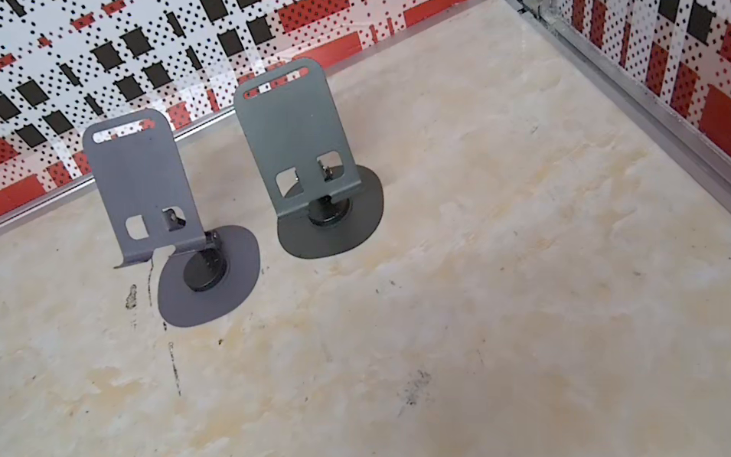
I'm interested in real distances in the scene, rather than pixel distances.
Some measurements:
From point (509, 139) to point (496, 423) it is 19.7 centimetres.
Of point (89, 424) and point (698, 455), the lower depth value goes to point (698, 455).
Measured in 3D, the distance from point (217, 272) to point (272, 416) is 11.9 centimetres.
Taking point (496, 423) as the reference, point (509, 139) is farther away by 12.0 centimetres.
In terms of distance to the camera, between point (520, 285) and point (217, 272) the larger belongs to point (217, 272).
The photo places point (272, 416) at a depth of 29.5 centimetres.
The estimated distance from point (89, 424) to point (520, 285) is 28.9 centimetres.
